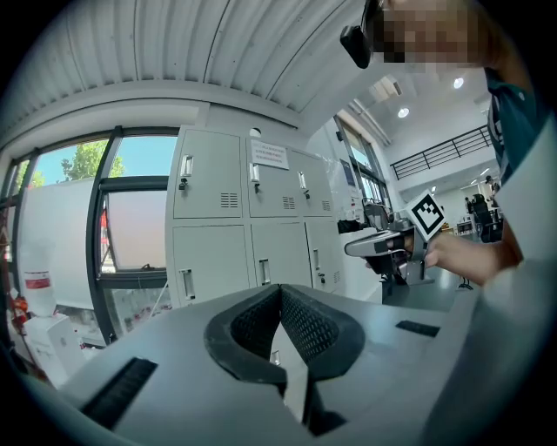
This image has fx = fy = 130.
[request] The surface at (334, 191) is how far from the camera?
[reply] Around 1003 millimetres
[request] Work out how far the lockers located at (253, 222) is from the camera's viewpoint.
[reply] Around 555 millimetres
